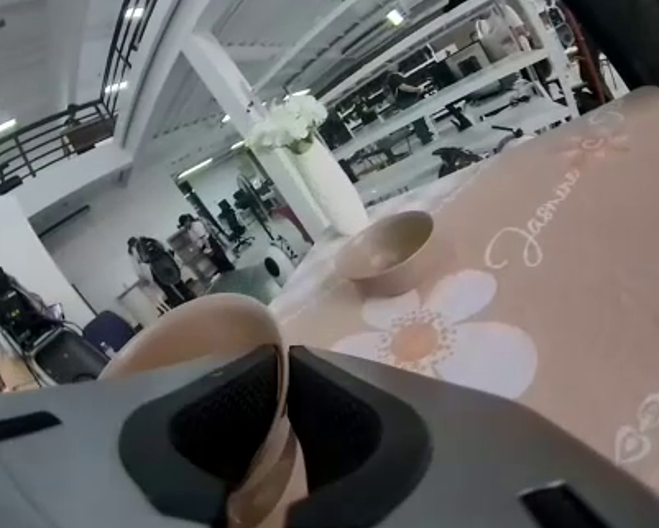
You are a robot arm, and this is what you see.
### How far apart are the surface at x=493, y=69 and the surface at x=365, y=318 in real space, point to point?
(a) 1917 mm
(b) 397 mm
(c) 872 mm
a

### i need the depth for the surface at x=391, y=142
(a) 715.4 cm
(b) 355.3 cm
b

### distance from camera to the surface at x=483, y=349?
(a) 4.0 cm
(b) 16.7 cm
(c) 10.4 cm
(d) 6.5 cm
b

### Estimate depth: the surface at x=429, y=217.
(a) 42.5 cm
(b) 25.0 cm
b

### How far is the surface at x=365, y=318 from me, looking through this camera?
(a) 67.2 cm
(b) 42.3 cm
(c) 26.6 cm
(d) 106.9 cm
c

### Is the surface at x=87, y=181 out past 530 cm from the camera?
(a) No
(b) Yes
a

